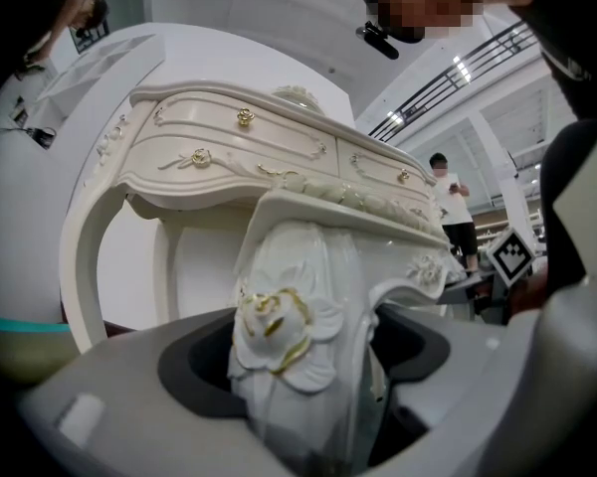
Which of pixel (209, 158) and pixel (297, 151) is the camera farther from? pixel (297, 151)
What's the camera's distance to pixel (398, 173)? approx. 347 mm
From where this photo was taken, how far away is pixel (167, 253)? approx. 412 mm
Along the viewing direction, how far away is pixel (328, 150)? approx. 285 mm
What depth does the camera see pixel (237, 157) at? approx. 199 mm
